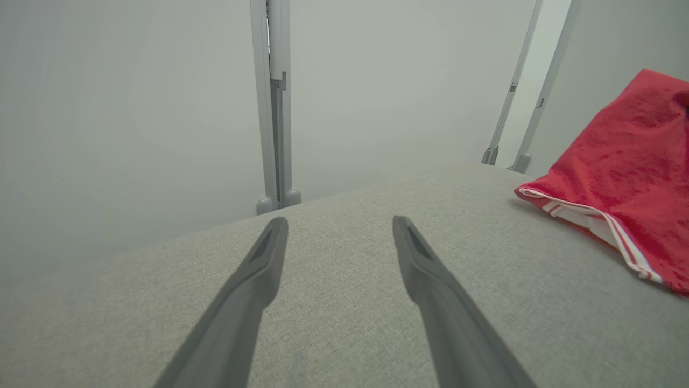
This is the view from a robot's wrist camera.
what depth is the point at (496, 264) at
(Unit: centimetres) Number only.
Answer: 24.5
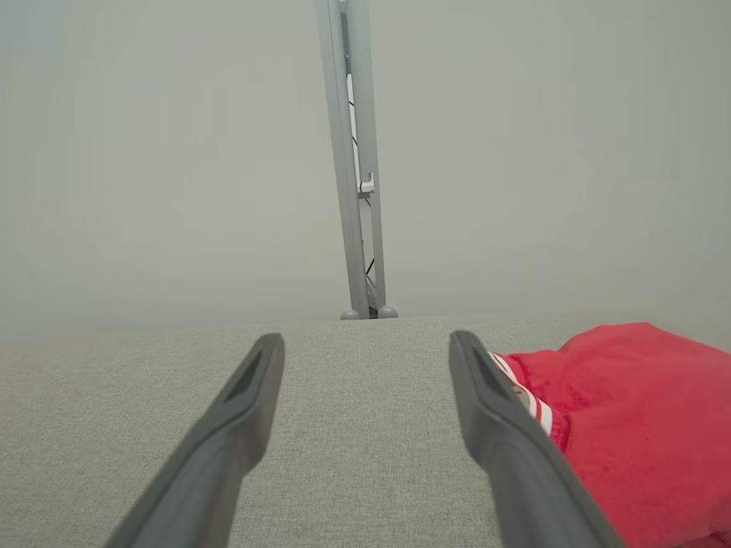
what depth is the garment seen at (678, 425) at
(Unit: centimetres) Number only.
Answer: 23.3
